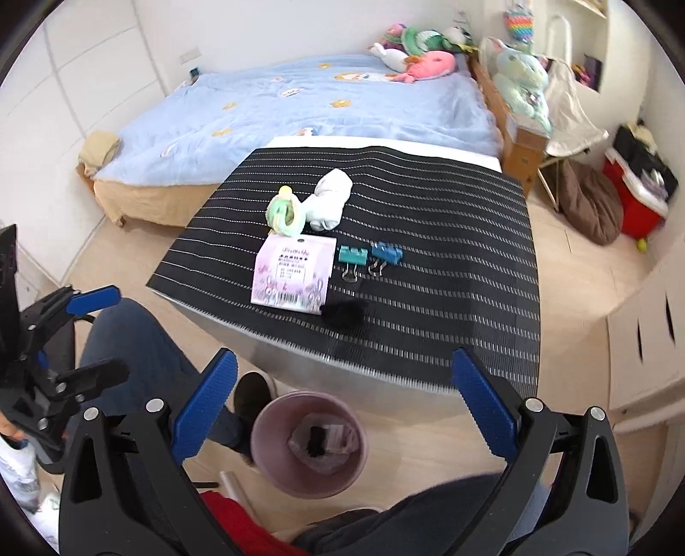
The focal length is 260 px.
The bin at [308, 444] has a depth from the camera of 0.528 m.
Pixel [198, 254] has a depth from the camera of 0.283 m.
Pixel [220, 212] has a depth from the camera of 0.321 m.
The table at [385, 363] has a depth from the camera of 0.190 m.
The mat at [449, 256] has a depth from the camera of 0.234 m.
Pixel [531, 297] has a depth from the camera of 0.202 m.
